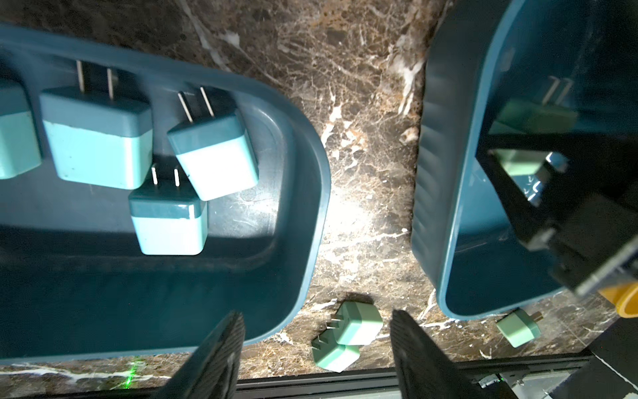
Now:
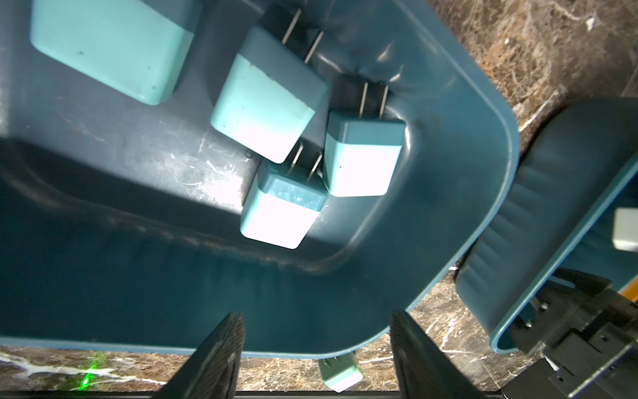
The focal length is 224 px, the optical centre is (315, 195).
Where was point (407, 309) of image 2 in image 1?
[302, 290]
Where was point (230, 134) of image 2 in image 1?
[76, 180]
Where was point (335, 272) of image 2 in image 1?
[267, 264]
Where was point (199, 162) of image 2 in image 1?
[98, 202]
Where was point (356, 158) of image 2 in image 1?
[200, 162]
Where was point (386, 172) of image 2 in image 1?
[242, 163]
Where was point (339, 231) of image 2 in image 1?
[260, 225]
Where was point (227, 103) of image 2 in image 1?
[57, 158]
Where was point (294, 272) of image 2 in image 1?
[227, 272]
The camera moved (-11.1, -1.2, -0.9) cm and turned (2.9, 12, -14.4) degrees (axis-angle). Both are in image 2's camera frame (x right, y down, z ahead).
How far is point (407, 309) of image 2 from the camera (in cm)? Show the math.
Match in image 1: (302, 290)
Lens distortion: small, but non-square pixels can throw off triangulation
Depth by eye ~ 14.3 cm
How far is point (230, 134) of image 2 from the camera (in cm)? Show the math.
Match in image 1: (76, 180)
Lens distortion: small
Without the rotation = (76, 180) rotated by (-2.9, -12, 14.4) degrees = (-36, 105)
Disparity in x = -36 - 230 = -266 px
Pixels from centre = -36 - 315 = -351 px
Depth = (focal length * move right - pixels from centre * move ahead) / disparity = (224 * (-11.1) - (-351) * (-0.9)) / (-266) = (-2486.4 - 315.9) / (-266) = -2802.3 / (-266) = 10.5 cm
